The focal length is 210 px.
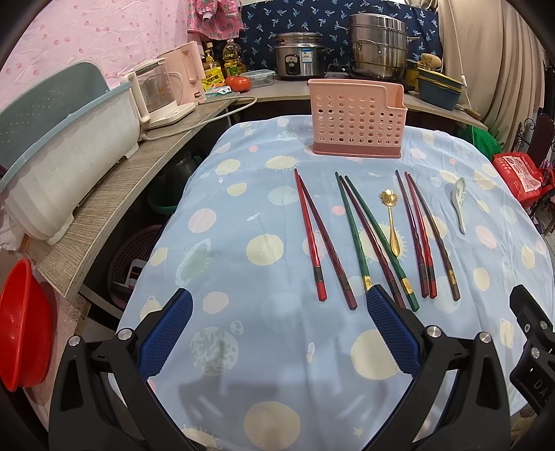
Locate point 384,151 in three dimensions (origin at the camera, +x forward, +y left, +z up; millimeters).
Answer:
(368, -212, 146)

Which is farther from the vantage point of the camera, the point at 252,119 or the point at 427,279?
the point at 252,119

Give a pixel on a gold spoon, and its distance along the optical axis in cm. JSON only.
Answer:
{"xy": [392, 222], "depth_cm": 26.4}

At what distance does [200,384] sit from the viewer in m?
0.153

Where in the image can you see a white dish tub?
(66, 167)

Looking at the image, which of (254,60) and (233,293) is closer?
(233,293)

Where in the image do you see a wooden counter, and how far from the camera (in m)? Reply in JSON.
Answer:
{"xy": [114, 194], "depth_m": 0.300}

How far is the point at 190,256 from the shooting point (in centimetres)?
26.2

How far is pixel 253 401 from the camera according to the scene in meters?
0.142

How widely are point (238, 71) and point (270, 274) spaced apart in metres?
1.081

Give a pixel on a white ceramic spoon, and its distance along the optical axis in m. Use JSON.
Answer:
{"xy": [460, 203], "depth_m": 0.264}

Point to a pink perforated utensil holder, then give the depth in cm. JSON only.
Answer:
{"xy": [357, 118], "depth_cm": 33.1}

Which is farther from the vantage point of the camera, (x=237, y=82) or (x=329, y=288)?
(x=237, y=82)

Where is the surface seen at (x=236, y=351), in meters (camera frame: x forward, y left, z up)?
(0.176, 0.040, -0.121)

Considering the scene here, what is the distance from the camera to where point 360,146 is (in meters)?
0.371

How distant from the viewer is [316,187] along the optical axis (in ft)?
1.089

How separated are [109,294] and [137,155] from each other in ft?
1.258

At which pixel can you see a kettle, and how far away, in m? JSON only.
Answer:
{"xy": [160, 90], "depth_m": 0.471}

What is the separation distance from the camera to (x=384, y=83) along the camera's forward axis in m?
0.313

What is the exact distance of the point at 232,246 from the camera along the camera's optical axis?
0.885ft

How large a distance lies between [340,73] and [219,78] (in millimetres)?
714

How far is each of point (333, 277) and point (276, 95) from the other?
0.701m

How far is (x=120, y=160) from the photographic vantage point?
0.388 m
